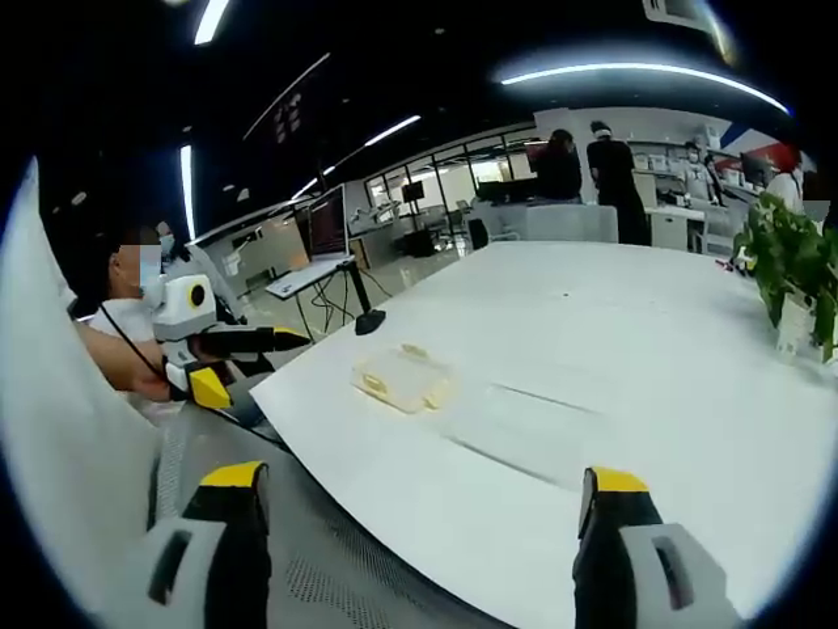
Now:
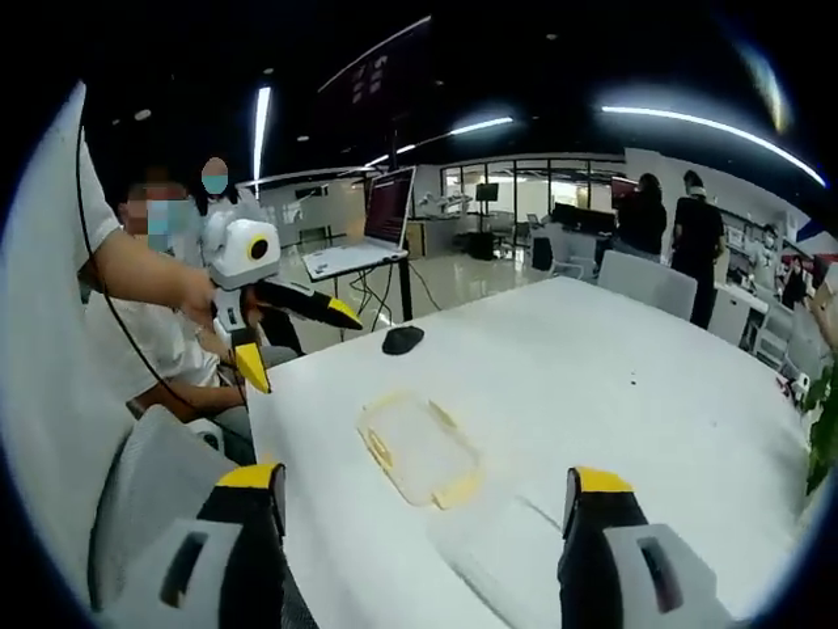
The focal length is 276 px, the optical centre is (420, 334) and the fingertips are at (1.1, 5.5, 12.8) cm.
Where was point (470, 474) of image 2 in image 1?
[448, 381]
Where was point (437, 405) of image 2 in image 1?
[409, 344]
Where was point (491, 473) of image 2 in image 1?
[465, 376]
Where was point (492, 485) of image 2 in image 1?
[468, 382]
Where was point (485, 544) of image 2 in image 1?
[474, 420]
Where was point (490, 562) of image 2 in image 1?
[484, 431]
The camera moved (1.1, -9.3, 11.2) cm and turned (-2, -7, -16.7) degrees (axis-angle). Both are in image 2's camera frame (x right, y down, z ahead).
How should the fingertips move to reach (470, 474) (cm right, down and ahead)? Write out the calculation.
Same point in image 1: (448, 381)
Lens distortion: too large to triangulate
Estimated depth ≈ 29.5 cm
Right of the camera ≈ 6.0 cm
Down from the camera ≈ 16.7 cm
From the fingertips = (right, down, depth) - fingertips = (6.0, 16.7, 29.5) - (1.1, 5.5, 12.8) = (4.9, 11.2, 16.7) cm
Between the fingers? no
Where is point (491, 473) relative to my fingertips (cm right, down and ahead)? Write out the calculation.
Same point in image 1: (465, 376)
Lens distortion: too large to triangulate
Estimated depth ≈ 29.3 cm
Right of the camera ≈ 8.5 cm
Down from the camera ≈ 16.6 cm
From the fingertips = (right, down, depth) - fingertips = (8.5, 16.6, 29.3) - (1.1, 5.5, 12.8) = (7.4, 11.1, 16.5) cm
Between the fingers? no
